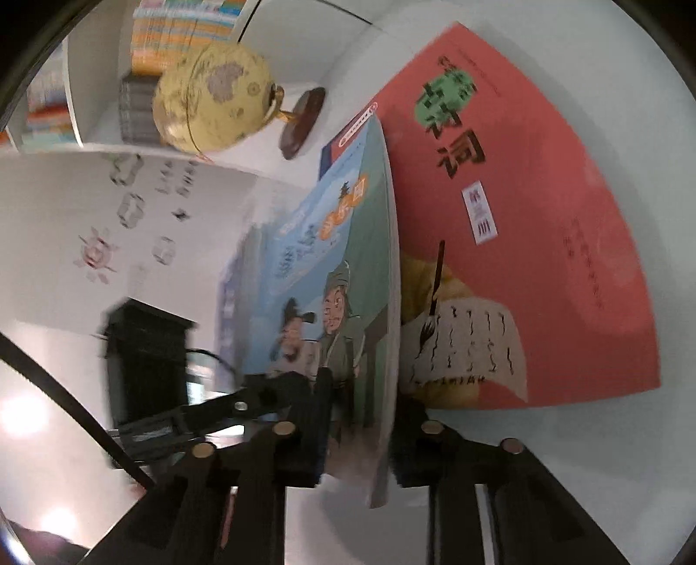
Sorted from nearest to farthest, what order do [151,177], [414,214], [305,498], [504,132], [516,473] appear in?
[516,473], [504,132], [414,214], [305,498], [151,177]

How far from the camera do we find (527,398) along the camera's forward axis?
0.233 ft

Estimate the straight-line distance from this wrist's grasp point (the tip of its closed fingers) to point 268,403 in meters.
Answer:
0.05

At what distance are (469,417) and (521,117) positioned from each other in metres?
0.12

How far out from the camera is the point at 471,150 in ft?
0.32

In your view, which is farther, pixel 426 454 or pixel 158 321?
pixel 158 321

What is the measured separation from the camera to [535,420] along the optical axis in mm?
68

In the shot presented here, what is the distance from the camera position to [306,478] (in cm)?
6.1

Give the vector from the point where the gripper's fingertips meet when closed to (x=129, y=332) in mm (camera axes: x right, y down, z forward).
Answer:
(-156, -20, 9)

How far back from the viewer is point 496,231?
86 mm

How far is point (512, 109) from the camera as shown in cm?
7.5

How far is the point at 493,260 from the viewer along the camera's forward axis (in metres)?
0.09

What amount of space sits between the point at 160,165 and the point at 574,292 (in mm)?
2163

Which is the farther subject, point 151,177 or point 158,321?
point 151,177

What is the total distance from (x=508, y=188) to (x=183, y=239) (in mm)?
1814

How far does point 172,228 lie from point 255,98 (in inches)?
60.94

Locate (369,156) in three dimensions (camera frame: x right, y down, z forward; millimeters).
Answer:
(11, -91, 142)

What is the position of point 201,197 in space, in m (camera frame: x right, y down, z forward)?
(-1.030, -0.763, 1.518)

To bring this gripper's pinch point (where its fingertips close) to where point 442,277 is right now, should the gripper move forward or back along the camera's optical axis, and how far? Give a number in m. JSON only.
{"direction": "back", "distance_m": 0.022}

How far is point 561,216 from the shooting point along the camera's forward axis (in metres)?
0.06

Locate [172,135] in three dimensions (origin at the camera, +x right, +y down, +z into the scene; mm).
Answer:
(-246, -238, 249)

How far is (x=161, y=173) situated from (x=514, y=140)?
2073mm

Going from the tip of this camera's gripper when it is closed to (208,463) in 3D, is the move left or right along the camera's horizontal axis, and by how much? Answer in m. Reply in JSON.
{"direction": "left", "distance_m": 0.041}

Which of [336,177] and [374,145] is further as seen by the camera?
[336,177]

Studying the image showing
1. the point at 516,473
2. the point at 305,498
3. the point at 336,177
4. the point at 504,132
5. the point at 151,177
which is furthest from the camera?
the point at 151,177

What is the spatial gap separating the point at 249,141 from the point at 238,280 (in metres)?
0.40

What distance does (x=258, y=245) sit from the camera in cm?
34.2
